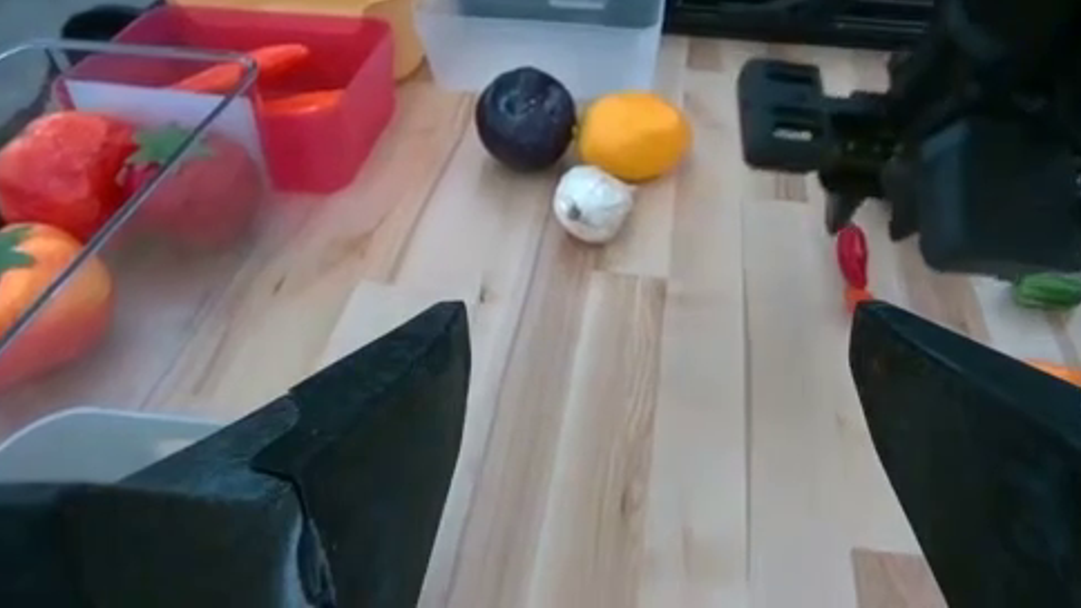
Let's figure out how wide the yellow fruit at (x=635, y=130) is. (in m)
0.073 metres
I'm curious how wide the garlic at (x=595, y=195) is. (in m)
0.045 metres
